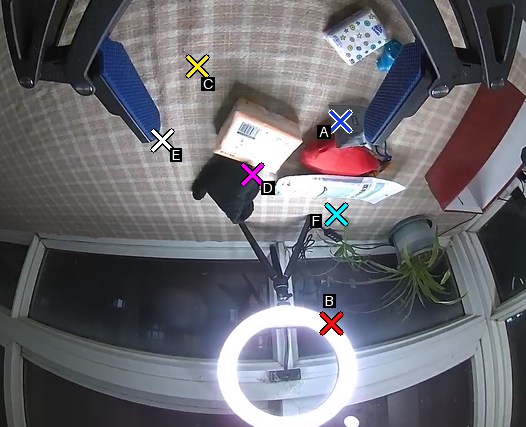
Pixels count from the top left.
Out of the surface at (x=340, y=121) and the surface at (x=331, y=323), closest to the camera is the surface at (x=340, y=121).
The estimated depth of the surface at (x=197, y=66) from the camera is 280mm.
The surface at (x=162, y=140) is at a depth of 378mm.
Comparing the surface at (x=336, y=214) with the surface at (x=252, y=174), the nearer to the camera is the surface at (x=252, y=174).
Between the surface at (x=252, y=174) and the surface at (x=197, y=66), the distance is 187mm.
